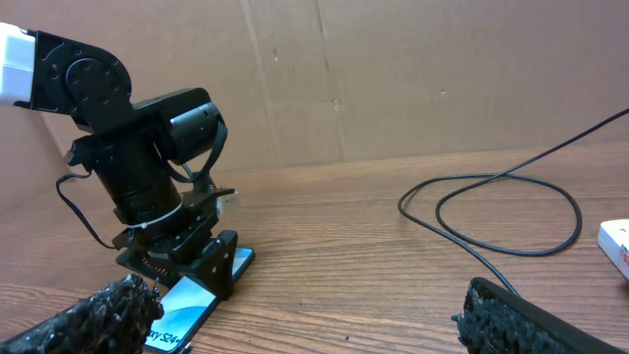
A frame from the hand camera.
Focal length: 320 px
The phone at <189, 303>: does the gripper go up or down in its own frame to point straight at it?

It's down.

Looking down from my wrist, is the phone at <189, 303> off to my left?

Yes.

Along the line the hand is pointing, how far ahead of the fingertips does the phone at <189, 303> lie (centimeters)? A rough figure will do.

19 cm along the approach axis.

